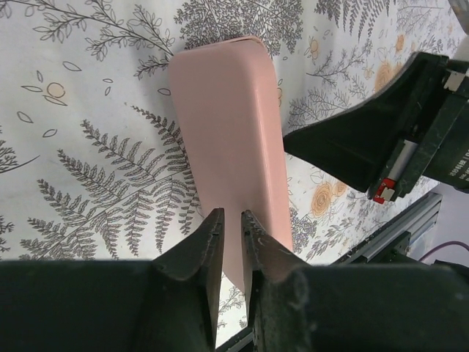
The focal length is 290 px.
Prompt: Say whether the cloth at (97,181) is less than 17 centimeters from the pincer tips.
1) No 2) Yes
Response: 2

Prompt: how far is the pink case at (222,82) away from the gripper tips
1) 6.6 centimeters 2) 19.5 centimeters 3) 33.5 centimeters 4) 11.4 centimeters
Response: 1

